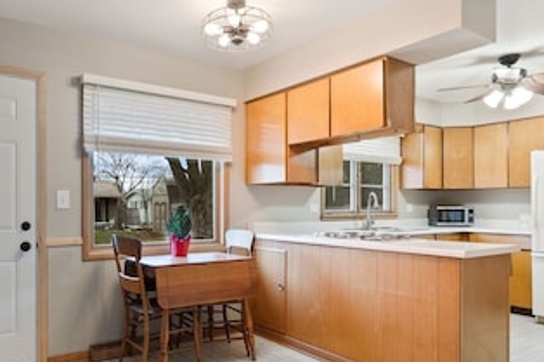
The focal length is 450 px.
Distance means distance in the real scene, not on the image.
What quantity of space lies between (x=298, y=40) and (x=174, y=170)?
1.46 m

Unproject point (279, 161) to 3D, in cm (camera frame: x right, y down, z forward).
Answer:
(4, -15, 394)

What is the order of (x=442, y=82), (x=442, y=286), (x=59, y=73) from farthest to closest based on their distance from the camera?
1. (x=442, y=82)
2. (x=59, y=73)
3. (x=442, y=286)

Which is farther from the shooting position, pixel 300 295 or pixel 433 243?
pixel 300 295

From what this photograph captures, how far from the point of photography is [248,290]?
10.8ft

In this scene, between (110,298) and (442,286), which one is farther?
(110,298)

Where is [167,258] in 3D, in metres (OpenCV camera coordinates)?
(-0.79, 0.59, 3.24)

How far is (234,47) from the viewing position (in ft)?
9.47

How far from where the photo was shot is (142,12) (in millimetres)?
3007

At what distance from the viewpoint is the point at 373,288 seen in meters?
3.04

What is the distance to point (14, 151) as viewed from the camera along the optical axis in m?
2.94

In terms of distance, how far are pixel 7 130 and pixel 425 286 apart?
288cm

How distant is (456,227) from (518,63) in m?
2.12

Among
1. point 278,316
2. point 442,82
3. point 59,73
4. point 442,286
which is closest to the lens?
point 442,286

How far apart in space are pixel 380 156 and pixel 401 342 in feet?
9.73

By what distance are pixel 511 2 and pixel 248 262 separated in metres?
2.42

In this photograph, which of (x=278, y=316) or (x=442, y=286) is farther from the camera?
(x=278, y=316)

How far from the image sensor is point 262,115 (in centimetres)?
414

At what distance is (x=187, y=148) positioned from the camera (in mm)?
3821

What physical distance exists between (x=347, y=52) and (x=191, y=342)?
249cm

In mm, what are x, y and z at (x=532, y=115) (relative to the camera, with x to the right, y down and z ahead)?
(2779, -683, 5361)

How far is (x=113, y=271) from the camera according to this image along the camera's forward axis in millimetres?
3337

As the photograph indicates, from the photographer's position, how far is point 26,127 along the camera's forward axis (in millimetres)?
3011
